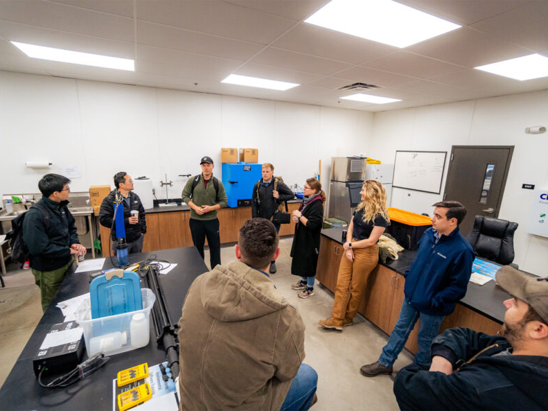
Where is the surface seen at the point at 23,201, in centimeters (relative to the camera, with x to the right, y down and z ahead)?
(-386, -7, 385)

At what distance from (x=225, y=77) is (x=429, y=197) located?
4.70 meters

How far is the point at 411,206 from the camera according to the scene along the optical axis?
5.85 metres

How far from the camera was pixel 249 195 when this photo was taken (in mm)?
4902

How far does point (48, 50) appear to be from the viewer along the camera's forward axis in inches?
111

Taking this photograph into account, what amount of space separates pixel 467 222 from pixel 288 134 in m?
3.95

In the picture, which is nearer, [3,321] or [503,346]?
[503,346]

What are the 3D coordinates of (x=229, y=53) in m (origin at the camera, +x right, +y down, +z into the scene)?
(-0.48, -1.64, 2.72)

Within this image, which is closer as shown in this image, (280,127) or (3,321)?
(3,321)

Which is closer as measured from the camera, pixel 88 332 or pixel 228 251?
pixel 88 332

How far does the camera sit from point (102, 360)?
1.22 metres

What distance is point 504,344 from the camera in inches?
38.9

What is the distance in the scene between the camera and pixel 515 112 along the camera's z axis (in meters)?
4.14

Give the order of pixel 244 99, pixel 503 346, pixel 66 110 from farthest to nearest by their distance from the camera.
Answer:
pixel 244 99 → pixel 66 110 → pixel 503 346

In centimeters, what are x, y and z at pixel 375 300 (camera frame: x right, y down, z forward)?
(109, 103, 274)

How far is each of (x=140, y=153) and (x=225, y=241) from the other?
226cm

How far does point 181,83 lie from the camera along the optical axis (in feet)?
13.6

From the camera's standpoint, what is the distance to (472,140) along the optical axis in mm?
4696

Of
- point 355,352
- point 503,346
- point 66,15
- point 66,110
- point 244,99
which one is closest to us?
point 503,346

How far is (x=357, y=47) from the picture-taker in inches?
95.2

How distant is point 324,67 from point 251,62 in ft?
2.92

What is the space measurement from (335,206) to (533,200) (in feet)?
11.1

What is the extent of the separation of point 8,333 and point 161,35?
333cm
